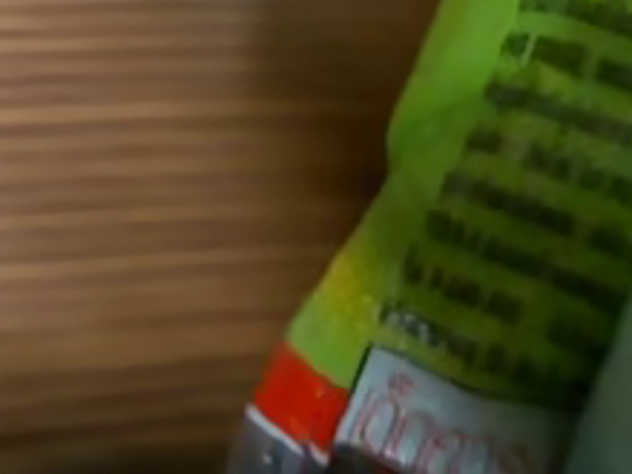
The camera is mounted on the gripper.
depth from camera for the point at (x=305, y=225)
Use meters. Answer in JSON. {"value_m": 0.11}
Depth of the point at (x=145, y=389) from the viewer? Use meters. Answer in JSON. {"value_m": 0.11}
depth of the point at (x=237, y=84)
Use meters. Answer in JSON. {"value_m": 0.10}
